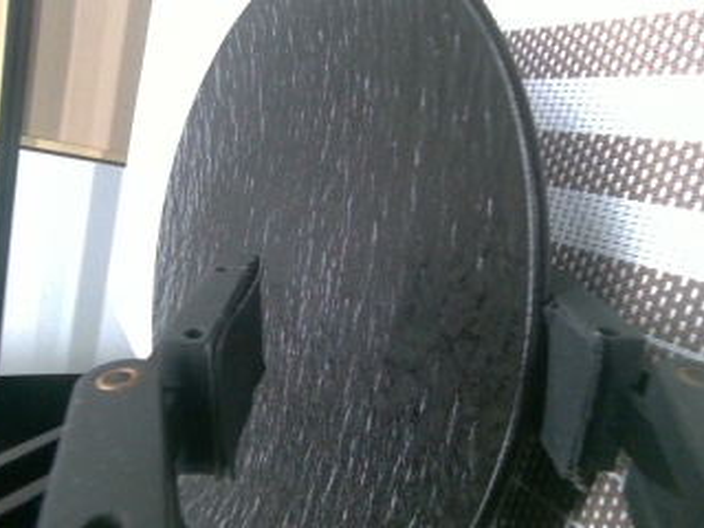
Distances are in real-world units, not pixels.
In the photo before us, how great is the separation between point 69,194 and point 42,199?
6.3 cm

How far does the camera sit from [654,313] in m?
0.087

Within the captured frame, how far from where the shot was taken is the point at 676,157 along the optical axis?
0.086 meters

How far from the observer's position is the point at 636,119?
0.300ft

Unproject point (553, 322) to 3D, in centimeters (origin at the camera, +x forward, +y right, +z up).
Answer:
(7.4, 3.1, -0.9)

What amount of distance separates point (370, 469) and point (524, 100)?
9.1cm

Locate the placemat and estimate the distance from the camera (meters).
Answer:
(676, 188), 0.086 meters

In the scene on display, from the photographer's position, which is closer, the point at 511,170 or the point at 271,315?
the point at 511,170

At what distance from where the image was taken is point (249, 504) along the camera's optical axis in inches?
6.36

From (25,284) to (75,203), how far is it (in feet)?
0.825

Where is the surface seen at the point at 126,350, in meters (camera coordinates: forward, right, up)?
(1.402, -0.679, -0.261)

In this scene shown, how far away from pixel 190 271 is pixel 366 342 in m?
0.118

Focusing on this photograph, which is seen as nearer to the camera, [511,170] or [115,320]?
[511,170]

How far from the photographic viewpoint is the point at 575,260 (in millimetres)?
99

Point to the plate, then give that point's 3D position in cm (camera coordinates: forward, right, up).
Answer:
(359, 254), at (13.6, 0.2, 0.3)

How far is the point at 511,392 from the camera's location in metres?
0.075

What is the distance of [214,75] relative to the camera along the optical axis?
203 millimetres

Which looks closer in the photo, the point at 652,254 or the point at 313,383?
the point at 652,254

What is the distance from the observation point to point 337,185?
0.484 ft
